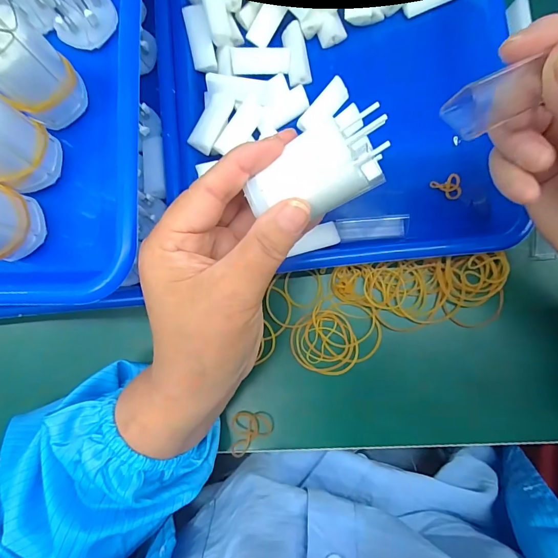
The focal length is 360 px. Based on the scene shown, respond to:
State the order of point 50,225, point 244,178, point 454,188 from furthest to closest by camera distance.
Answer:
point 454,188 → point 50,225 → point 244,178

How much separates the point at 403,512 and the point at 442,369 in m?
0.10

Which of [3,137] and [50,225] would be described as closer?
[3,137]

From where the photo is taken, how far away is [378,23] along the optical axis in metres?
0.30

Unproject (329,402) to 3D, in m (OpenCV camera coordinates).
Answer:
(0.040, 0.097, 0.285)

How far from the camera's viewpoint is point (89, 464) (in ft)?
0.66

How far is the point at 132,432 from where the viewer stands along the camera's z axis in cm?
20.2

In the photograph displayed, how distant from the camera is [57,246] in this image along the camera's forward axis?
23.6 centimetres

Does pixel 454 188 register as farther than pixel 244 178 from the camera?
Yes

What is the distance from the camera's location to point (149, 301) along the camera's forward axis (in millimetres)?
182

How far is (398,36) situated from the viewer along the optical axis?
297 millimetres

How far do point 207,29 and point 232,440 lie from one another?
324 mm

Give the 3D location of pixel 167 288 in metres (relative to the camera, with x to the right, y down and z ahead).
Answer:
(-0.054, 0.005, 0.176)

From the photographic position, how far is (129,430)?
7.98 inches

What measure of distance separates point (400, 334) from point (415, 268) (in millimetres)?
51

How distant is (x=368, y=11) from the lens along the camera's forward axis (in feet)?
0.94

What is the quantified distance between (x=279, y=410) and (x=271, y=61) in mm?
280

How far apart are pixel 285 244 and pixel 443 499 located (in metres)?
0.23

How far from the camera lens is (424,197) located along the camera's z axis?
28.1 centimetres

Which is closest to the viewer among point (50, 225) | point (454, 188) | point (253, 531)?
point (253, 531)

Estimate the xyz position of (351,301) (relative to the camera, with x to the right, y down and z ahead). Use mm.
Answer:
(55, 17, 277)

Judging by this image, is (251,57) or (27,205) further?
(251,57)

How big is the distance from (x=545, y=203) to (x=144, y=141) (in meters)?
0.28
